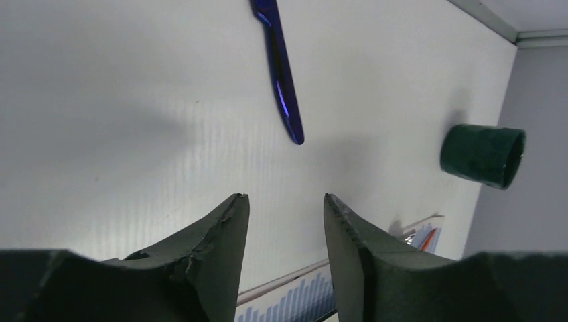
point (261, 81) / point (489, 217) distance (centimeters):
72.0
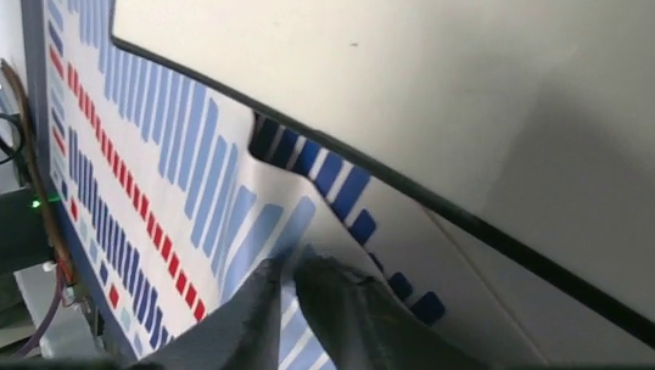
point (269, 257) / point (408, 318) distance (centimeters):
6.5
